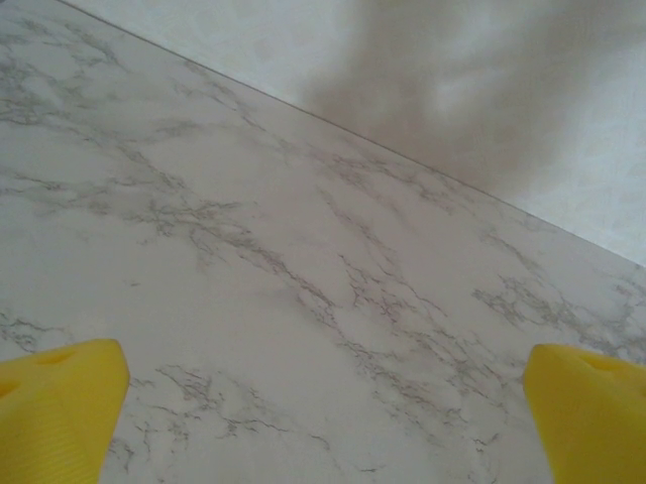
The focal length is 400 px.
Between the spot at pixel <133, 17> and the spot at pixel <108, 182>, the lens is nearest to the spot at pixel <108, 182>.
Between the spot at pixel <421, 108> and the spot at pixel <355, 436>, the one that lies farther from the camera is the spot at pixel <421, 108>.
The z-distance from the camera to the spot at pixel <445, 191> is 50 centimetres.
